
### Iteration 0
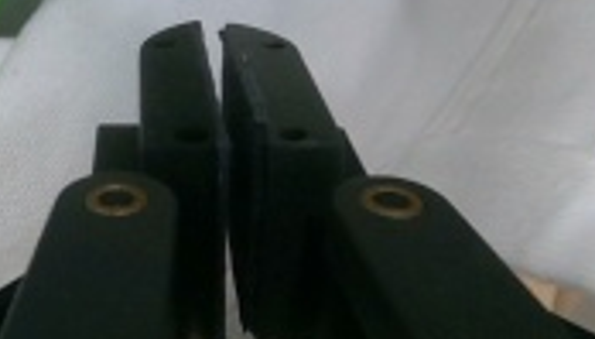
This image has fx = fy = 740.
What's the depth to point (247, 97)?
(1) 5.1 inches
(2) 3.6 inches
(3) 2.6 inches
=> 2
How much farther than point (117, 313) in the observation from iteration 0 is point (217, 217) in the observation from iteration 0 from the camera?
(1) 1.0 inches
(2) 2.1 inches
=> 1

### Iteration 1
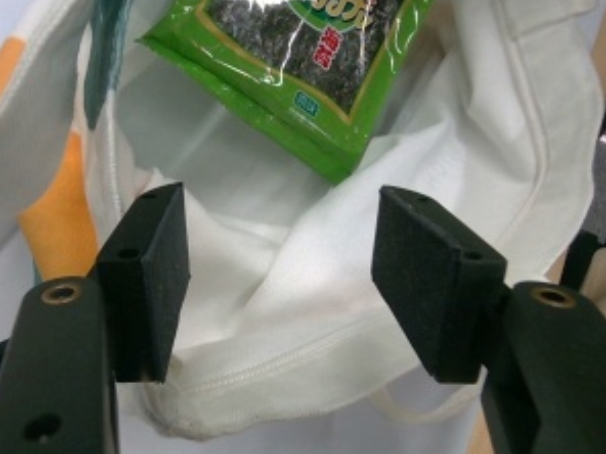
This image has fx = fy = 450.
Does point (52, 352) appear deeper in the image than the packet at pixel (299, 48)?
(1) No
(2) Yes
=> 1
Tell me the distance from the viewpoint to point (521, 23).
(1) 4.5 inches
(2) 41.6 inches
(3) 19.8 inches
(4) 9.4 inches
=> 4
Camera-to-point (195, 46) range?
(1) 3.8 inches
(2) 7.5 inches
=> 2
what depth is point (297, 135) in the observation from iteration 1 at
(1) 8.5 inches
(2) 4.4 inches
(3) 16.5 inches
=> 1
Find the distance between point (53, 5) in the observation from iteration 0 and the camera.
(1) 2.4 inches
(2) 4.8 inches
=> 2
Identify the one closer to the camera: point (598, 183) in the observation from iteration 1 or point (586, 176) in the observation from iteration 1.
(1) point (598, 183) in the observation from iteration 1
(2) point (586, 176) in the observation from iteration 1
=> 2
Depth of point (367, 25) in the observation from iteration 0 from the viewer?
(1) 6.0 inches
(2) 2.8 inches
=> 1
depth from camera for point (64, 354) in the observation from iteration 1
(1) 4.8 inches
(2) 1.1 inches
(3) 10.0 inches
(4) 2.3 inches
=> 4
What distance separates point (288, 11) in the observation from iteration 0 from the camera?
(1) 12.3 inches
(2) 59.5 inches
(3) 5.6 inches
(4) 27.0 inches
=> 3
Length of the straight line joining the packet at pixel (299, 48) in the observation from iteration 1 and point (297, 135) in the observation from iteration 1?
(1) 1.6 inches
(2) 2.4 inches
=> 1
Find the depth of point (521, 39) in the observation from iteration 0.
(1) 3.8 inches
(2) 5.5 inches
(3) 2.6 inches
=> 2
